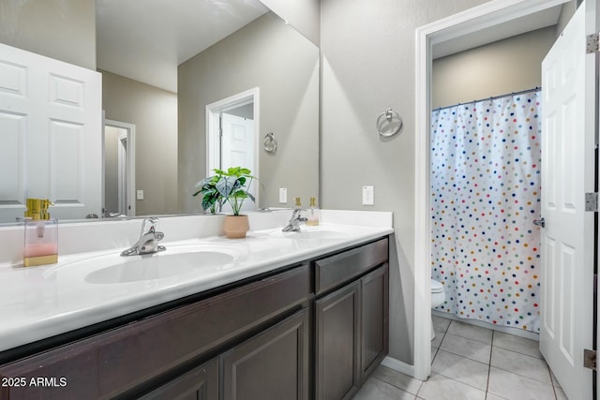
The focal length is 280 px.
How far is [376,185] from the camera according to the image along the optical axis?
176 centimetres

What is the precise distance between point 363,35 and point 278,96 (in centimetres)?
67

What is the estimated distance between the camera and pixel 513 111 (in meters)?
2.19

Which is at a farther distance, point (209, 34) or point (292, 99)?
point (292, 99)

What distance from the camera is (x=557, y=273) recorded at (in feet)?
5.14

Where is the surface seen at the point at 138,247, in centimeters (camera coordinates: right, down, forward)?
(-57, 17, 98)

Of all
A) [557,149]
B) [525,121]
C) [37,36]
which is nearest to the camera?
[37,36]

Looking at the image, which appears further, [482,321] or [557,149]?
[482,321]

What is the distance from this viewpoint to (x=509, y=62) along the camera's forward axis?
2354 millimetres

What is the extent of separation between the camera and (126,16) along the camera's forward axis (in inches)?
43.6

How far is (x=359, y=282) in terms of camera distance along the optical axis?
1356 millimetres

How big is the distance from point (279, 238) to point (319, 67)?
4.46ft

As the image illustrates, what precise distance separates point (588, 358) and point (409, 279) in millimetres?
808

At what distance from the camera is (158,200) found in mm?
1229

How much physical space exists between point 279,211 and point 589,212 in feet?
5.03

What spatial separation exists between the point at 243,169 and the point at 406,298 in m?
1.21

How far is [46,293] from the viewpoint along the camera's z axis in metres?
0.57

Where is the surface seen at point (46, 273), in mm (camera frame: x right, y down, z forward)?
(-661, 190, 730)

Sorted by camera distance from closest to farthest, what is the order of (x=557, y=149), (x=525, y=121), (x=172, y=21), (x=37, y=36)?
1. (x=37, y=36)
2. (x=172, y=21)
3. (x=557, y=149)
4. (x=525, y=121)

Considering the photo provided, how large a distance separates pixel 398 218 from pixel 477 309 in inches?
52.1

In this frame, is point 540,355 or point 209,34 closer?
point 209,34

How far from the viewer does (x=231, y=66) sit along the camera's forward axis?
1.54m

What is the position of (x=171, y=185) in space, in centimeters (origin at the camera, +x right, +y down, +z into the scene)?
(-58, -7, 127)
